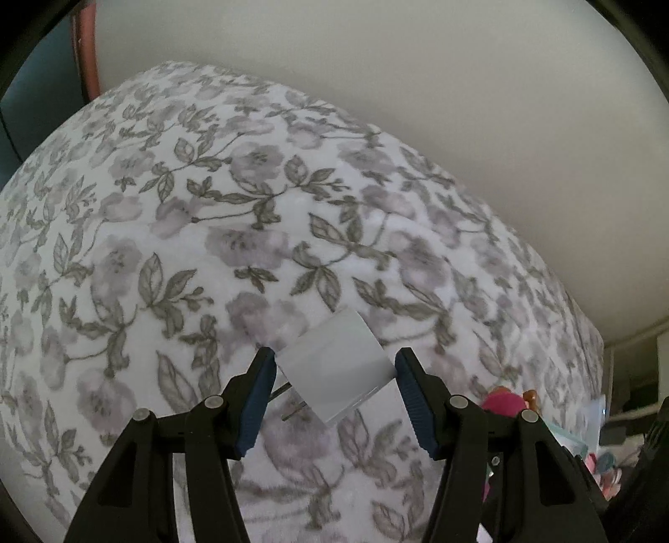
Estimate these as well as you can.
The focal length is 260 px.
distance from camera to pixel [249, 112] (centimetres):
28.8
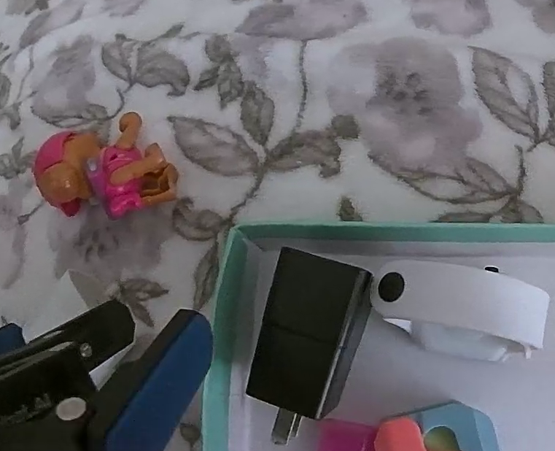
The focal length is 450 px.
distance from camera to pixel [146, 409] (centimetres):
8.3
